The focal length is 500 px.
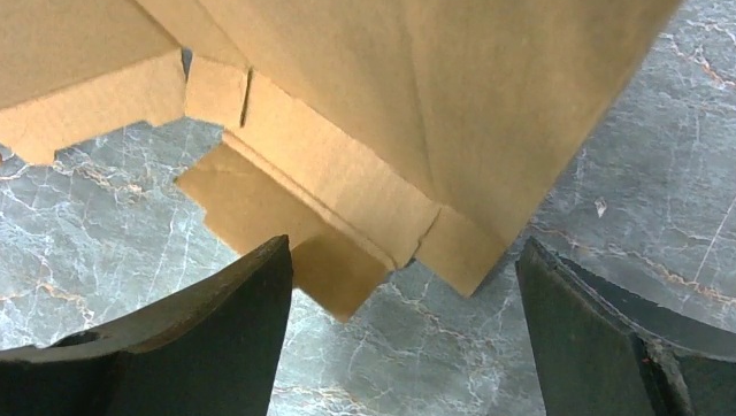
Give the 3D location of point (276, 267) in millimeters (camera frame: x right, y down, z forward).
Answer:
(-24, 15, 133)

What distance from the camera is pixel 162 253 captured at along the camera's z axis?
0.608ft

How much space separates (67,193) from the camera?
0.646 ft

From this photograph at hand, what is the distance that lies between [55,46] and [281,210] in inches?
3.27

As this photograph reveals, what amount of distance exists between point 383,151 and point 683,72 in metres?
0.094

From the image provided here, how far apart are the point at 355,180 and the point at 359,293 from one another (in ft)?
0.118

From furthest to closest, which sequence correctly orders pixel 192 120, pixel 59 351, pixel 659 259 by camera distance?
1. pixel 192 120
2. pixel 659 259
3. pixel 59 351

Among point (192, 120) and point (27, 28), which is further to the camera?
point (192, 120)

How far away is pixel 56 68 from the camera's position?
164 millimetres

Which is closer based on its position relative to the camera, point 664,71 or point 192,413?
point 192,413

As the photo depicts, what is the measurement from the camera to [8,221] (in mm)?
204

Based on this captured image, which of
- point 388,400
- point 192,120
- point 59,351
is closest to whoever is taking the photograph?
point 59,351

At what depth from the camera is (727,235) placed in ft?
0.446

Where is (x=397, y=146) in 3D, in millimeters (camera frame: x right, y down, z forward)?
(8, -17, 135)

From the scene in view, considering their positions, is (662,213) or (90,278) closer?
(662,213)

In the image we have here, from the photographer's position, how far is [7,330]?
0.663ft

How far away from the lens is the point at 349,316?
16.1 cm

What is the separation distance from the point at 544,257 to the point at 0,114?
7.18 inches

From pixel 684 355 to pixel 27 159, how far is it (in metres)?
0.211

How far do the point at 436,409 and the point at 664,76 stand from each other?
0.125 meters

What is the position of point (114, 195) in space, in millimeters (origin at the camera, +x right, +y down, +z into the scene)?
(-93, -5, 192)

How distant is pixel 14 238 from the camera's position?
203 millimetres

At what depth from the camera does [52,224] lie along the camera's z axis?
198 mm
